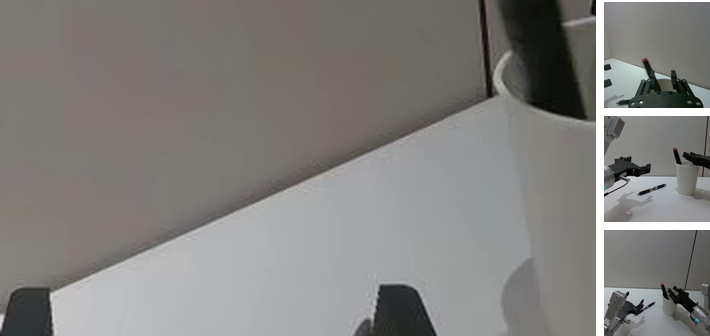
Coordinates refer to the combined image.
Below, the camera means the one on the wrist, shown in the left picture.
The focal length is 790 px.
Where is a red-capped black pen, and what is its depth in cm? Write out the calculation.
Pixel: (530, 1)
Edge pixels: (503, 20), (560, 6)
Size in pixels = sqrt((560 - 503)^2 + (20 - 6)^2) = 59 px
Real size: about 1.7 cm
Depth = focal length * real size / size in pixels = 790 * 1.7 / 59 = 22.8 cm
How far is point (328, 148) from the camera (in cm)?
47.7
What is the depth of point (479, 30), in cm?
49.6
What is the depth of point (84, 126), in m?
0.407
